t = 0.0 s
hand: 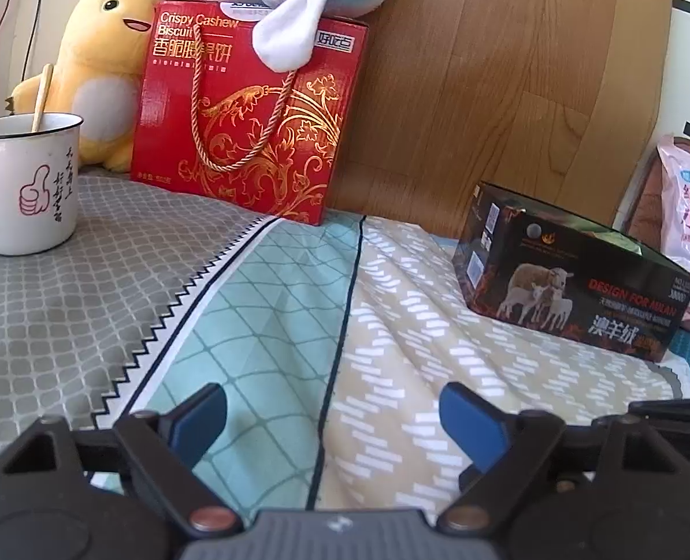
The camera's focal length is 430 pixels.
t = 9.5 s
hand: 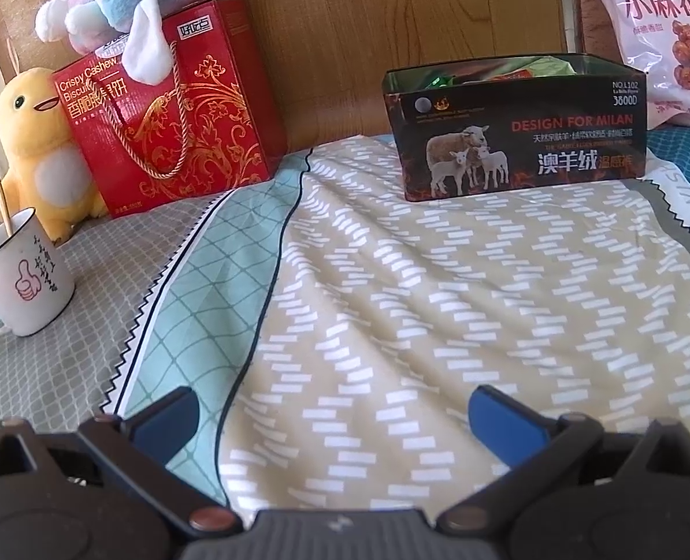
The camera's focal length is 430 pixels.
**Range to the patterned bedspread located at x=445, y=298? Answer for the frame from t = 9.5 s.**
22.6 centimetres.

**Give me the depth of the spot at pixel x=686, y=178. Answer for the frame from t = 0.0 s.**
39.8 centimetres.

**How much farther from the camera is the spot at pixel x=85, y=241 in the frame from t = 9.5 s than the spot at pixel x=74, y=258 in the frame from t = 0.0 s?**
17.9 centimetres.

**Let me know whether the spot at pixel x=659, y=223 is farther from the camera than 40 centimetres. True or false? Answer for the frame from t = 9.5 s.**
False.

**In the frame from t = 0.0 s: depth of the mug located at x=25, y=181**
21.2 centimetres.

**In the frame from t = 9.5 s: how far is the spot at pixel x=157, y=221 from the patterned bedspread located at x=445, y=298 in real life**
31.0 centimetres.

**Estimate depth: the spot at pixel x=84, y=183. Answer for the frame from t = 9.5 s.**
44.3 centimetres.

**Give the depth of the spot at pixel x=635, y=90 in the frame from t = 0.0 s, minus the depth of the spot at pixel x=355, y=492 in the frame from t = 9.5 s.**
23.9 centimetres.

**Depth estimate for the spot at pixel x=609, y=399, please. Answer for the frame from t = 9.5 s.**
15.4 centimetres.

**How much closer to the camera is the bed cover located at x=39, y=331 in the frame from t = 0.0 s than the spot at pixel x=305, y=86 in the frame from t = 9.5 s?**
30.2 centimetres.

